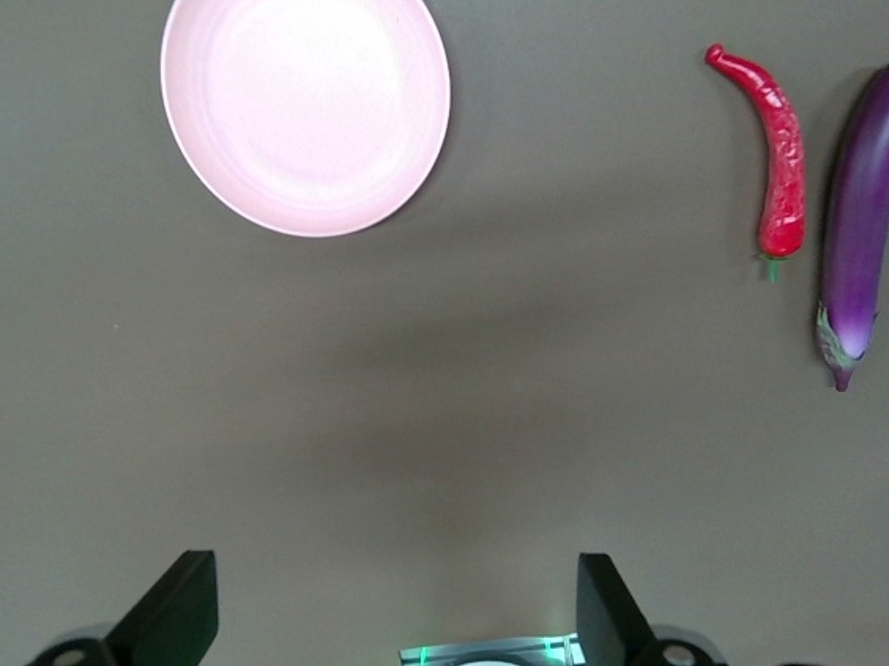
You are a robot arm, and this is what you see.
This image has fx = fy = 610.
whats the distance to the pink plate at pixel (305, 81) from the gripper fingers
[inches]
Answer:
14.5 inches
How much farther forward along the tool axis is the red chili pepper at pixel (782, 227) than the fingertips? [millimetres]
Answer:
292 millimetres
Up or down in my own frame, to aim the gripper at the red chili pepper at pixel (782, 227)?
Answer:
Up
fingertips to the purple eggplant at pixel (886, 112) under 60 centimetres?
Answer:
Yes
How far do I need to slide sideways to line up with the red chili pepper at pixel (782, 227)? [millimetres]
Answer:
Right 262 millimetres
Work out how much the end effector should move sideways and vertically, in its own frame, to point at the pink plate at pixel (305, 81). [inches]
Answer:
Left 3.3 inches and up 8.6 inches
